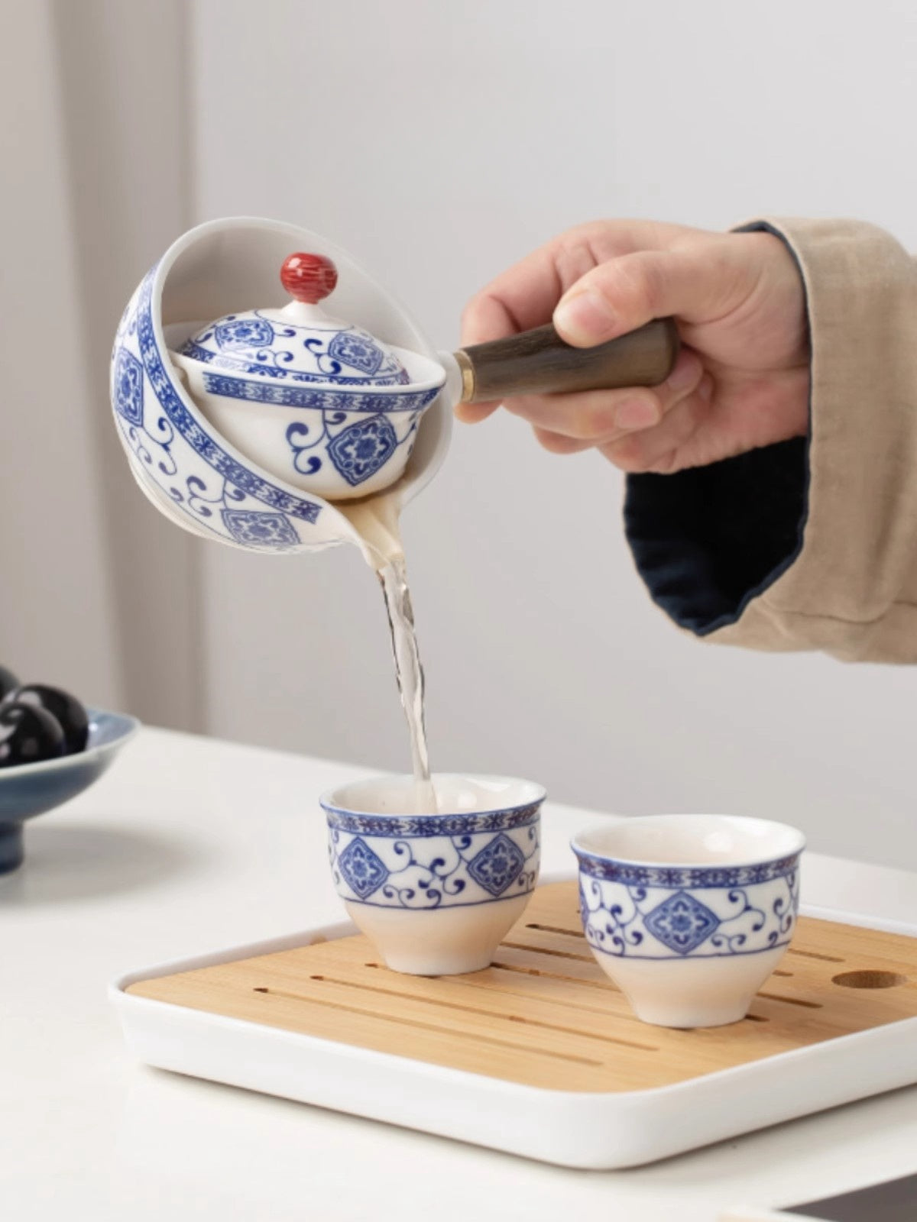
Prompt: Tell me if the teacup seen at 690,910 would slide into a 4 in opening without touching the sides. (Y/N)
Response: Y

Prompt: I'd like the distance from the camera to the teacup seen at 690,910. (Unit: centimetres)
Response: approx. 70.8 cm

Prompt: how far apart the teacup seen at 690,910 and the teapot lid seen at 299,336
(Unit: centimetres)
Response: approx. 20.6 cm

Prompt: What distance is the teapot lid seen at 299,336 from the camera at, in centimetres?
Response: approx. 76.8 cm

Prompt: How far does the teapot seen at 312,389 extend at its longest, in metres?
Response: approx. 0.168 m

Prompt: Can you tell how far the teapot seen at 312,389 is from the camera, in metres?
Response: approx. 0.753 m

